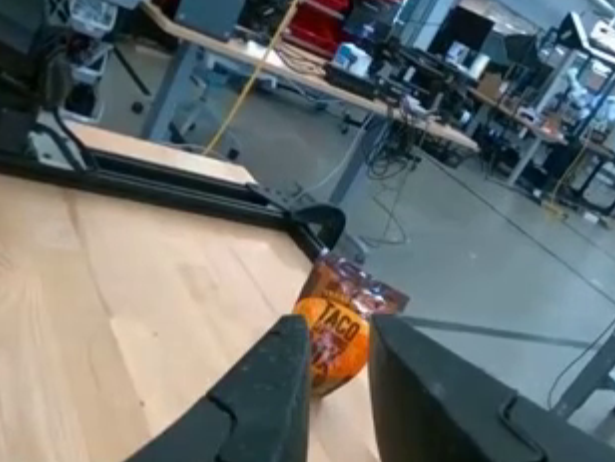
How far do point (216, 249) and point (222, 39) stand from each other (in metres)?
1.821

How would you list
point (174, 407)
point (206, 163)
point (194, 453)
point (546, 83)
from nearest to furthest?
point (194, 453)
point (174, 407)
point (206, 163)
point (546, 83)

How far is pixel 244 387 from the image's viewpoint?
0.076 meters

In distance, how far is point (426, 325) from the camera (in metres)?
2.875

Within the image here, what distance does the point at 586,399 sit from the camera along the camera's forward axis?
274.1 centimetres

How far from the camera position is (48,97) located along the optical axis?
598 mm

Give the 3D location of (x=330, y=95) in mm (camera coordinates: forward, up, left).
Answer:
(2606, 545, -87)

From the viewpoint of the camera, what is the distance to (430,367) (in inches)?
3.31

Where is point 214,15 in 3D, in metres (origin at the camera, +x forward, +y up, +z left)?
(2.295, 0.772, 0.336)

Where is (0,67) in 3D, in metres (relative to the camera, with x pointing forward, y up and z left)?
(0.567, 0.148, 0.278)

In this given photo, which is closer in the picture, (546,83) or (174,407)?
(174,407)

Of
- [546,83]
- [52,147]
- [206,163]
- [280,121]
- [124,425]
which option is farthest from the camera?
[546,83]

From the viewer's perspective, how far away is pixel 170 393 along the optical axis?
0.463 metres

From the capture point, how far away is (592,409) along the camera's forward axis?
291.6cm

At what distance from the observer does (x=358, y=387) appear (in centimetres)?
59.9

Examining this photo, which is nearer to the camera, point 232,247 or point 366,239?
point 232,247

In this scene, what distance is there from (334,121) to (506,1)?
1.683 metres

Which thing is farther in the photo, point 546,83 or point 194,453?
point 546,83

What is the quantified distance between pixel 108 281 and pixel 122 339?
0.249 ft

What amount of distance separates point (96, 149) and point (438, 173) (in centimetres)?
477.4

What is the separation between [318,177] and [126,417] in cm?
344.5

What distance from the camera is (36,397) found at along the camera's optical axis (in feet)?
1.301

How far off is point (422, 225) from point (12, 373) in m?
3.863
